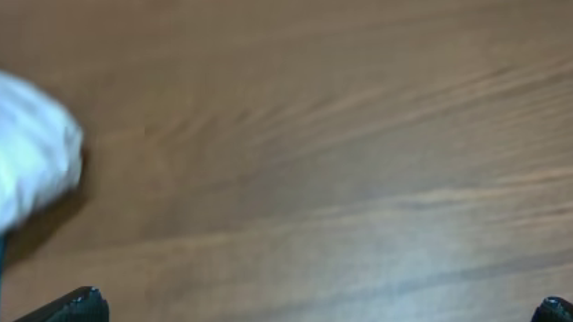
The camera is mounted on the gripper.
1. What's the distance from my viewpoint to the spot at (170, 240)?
around 38.3 cm
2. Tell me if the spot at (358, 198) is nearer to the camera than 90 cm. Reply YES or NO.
YES
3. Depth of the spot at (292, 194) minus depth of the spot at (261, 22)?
around -11.3 cm
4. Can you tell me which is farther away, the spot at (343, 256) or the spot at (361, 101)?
the spot at (361, 101)
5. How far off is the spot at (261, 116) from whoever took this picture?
around 44.0 cm
